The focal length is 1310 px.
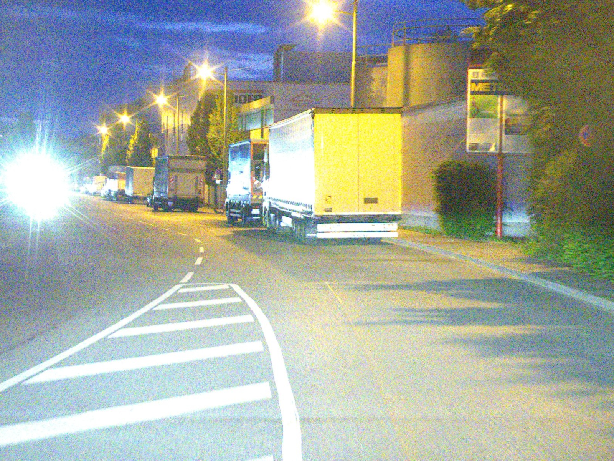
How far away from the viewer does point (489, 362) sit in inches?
485

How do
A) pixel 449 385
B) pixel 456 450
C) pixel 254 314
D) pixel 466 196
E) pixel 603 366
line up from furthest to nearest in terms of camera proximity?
pixel 466 196 > pixel 254 314 > pixel 603 366 > pixel 449 385 > pixel 456 450

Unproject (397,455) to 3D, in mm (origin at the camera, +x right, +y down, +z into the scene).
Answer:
(540, 1335, 7875)

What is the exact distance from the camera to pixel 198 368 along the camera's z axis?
38.2 feet

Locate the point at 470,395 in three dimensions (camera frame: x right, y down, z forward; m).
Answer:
(1.27, 1.27, 10.23)

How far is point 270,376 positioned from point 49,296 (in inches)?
365

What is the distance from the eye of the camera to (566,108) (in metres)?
24.4

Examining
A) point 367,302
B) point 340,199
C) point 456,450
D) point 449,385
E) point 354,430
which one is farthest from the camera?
point 340,199

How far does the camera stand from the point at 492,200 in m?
40.0

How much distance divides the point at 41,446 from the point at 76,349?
5.06 metres

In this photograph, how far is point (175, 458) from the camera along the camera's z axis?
7.71m

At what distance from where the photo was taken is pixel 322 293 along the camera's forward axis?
20155 millimetres

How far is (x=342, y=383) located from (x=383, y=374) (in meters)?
0.68

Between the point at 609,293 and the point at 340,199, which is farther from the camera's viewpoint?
the point at 340,199

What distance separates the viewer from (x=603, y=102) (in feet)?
71.0

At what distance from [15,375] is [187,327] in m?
4.22

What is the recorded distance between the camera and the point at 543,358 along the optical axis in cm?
1265

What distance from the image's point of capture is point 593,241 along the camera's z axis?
2426 cm

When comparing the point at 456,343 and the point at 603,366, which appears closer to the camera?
the point at 603,366

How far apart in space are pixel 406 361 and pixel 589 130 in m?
13.1

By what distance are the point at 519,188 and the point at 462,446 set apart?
33379 millimetres

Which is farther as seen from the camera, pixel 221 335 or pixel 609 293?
pixel 609 293

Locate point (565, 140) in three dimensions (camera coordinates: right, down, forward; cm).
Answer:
(498, -173, 2532)
